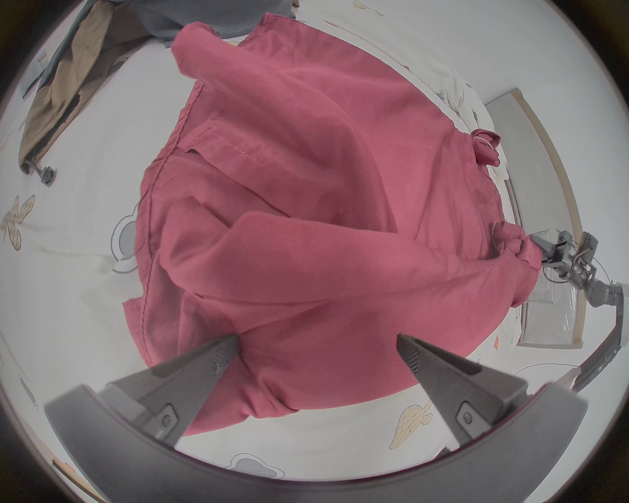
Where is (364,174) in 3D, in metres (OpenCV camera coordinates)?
(0.023, -0.035, 0.072)

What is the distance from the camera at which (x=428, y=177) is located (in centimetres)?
13.9

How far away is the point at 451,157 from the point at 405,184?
0.140m

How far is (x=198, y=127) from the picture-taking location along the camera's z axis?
2.87 inches

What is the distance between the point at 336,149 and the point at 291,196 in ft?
0.098

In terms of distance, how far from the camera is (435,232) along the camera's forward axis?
0.446ft

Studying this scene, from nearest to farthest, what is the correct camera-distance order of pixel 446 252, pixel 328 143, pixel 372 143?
pixel 328 143 < pixel 372 143 < pixel 446 252

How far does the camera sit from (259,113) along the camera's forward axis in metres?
0.064

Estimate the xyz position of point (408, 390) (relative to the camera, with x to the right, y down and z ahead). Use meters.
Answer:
(0.082, 0.121, 0.110)

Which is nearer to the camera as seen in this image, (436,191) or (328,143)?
(328,143)

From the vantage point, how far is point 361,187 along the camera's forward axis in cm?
7.6

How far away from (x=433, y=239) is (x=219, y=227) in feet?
0.528

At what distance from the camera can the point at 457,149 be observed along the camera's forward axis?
19.3cm

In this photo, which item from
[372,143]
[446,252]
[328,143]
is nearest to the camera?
[328,143]

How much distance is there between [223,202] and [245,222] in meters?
0.014

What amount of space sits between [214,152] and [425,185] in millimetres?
168

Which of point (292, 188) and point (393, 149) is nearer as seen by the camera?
point (292, 188)

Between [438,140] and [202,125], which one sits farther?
[438,140]

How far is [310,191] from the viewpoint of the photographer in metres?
0.077

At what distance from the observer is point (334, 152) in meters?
0.069

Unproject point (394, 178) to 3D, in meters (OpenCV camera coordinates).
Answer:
(0.064, -0.058, 0.121)

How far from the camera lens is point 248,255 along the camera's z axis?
6.9 cm

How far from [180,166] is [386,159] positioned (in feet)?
0.459
